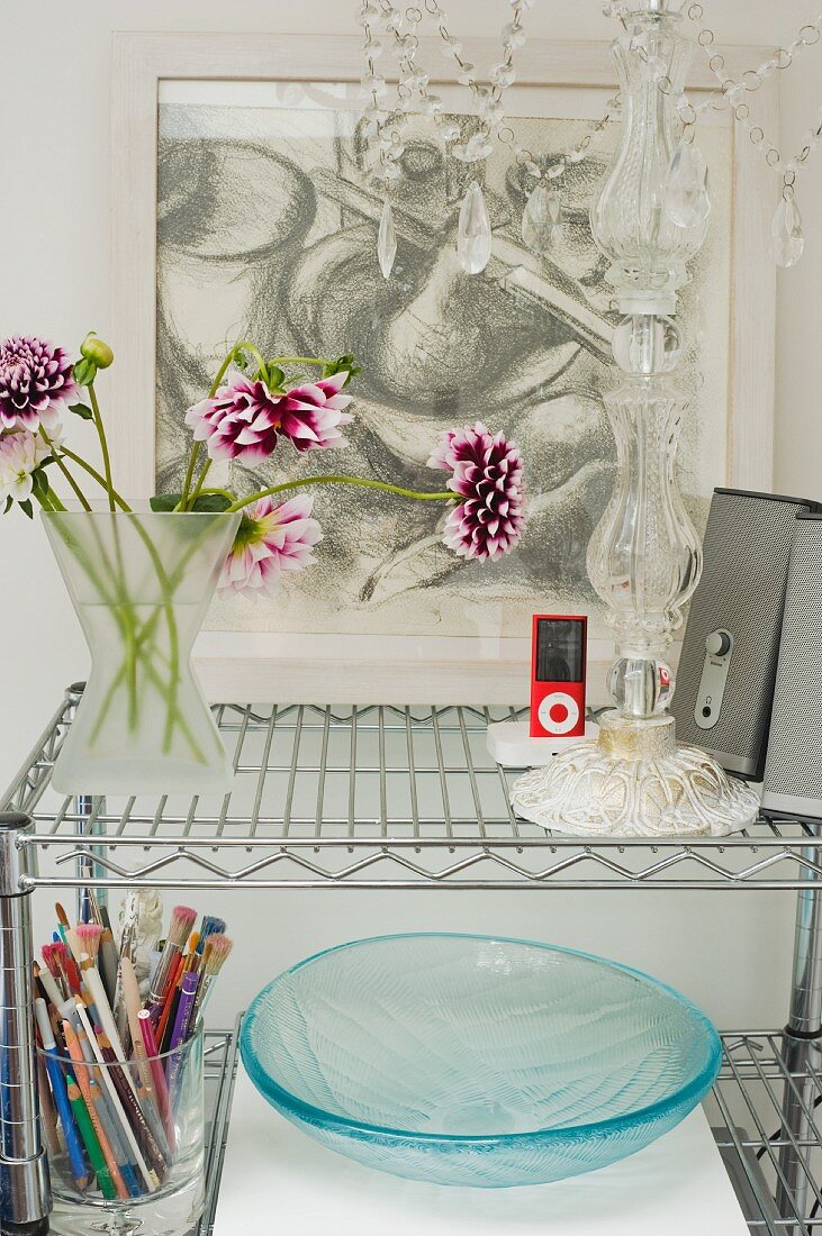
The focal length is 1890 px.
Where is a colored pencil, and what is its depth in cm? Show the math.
Pixel: (62, 1097)
Edge pixels: (37, 1000), (84, 1190)
Size in the image = sqrt((84 - 37)**2 + (1190 - 1000)**2) = 196 px
True size ~ 13.0 cm
Depth = focal length * true size / size in the image = 1890 * 13.0 / 196 = 125.4 cm
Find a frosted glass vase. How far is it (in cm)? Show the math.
Pixel: (139, 650)
Edge pixels: (139, 514), (142, 790)
Size in the image = sqrt((142 - 139)**2 + (790 - 514)**2) = 276 px
True size ~ 18.5 cm
Depth = focal length * true size / size in the image = 1890 * 18.5 / 276 = 126.7 cm
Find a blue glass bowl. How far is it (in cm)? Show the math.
Pixel: (475, 1057)
Edge pixels: (241, 1042), (716, 1072)
Size in the image = sqrt((716 - 241)**2 + (1072 - 1042)**2) = 476 px
True size ~ 34.8 cm
Depth = focal length * true size / size in the image = 1890 * 34.8 / 476 = 138.2 cm
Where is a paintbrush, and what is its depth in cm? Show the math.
Pixel: (170, 956)
Edge pixels: (154, 1023), (187, 906)
Size in the image = sqrt((187 - 154)**2 + (1023 - 906)**2) = 122 px
True size ~ 8.2 cm
Depth = focal length * true size / size in the image = 1890 * 8.2 / 122 = 127.0 cm
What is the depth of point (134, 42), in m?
1.468
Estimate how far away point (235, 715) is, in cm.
155.0
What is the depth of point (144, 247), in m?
1.481
